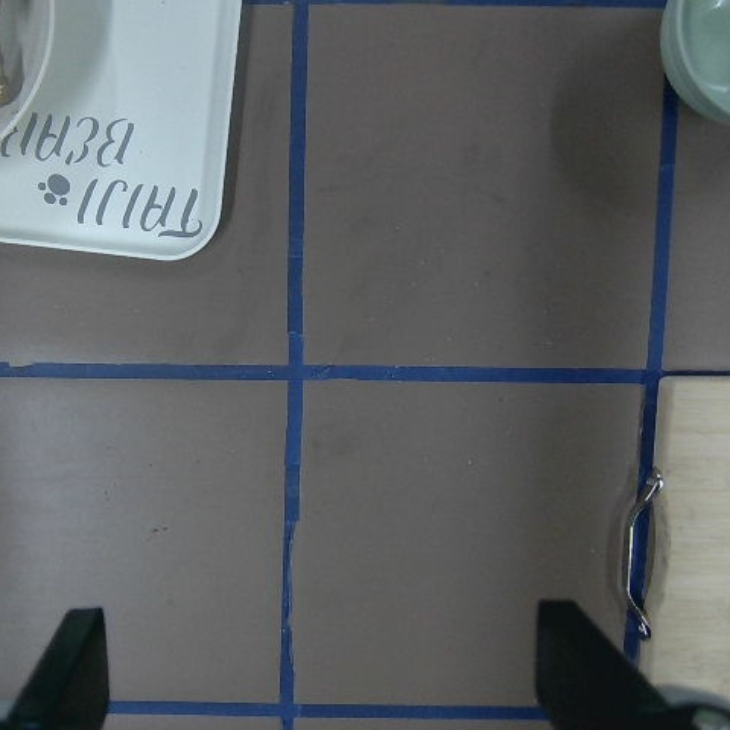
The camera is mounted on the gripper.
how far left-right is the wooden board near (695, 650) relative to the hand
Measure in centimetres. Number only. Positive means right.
27.9
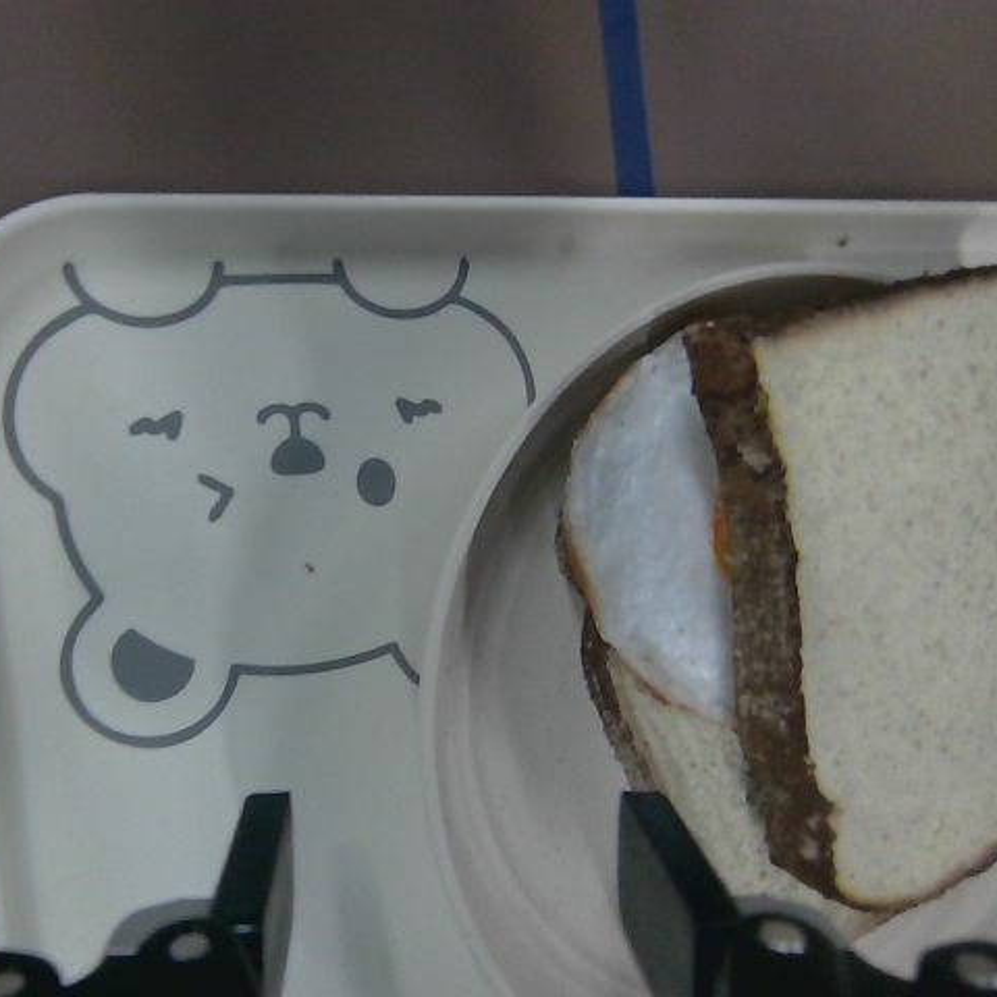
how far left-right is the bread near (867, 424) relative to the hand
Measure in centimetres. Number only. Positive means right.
8.5
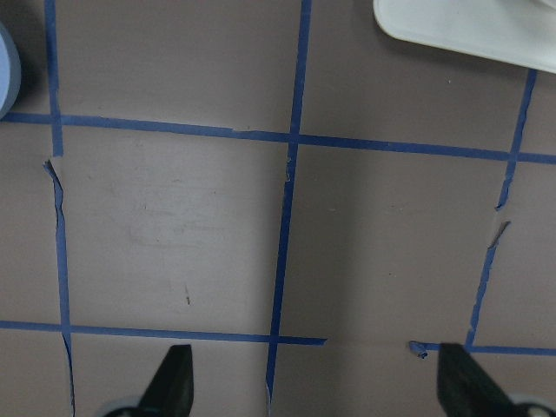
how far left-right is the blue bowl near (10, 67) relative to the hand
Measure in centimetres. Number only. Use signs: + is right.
-25.1
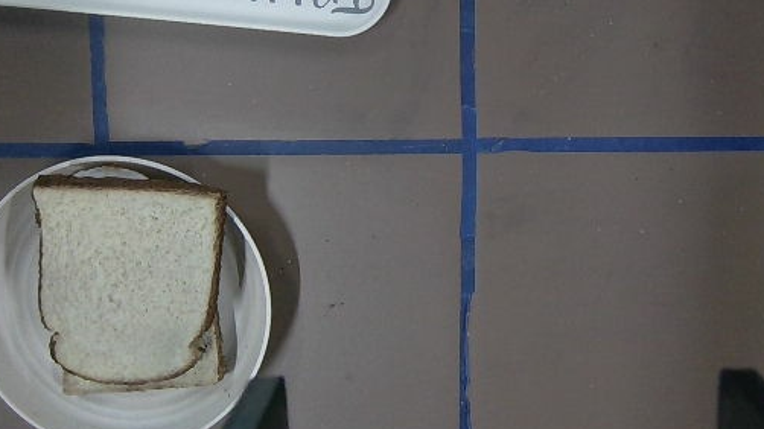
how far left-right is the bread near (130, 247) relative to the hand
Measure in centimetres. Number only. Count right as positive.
-21.1
